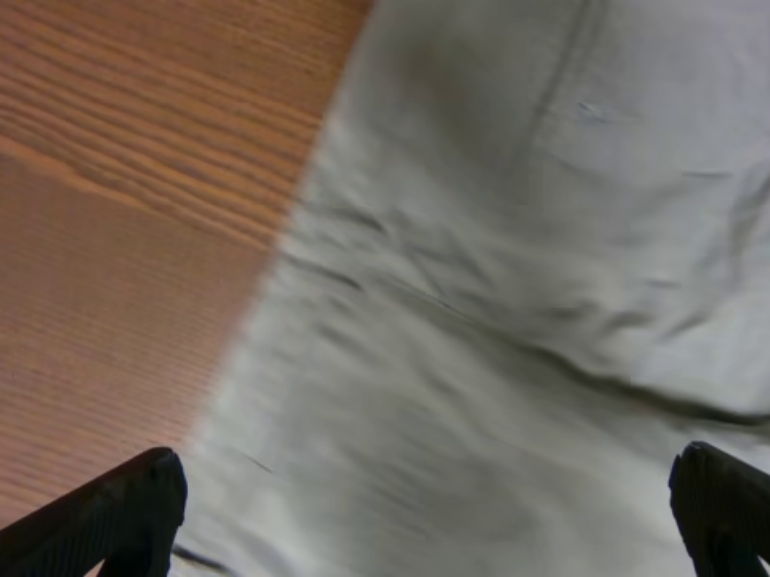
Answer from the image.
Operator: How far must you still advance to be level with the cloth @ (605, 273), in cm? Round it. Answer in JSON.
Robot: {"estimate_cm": 21}
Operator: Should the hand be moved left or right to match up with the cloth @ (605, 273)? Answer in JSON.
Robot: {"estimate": "right"}
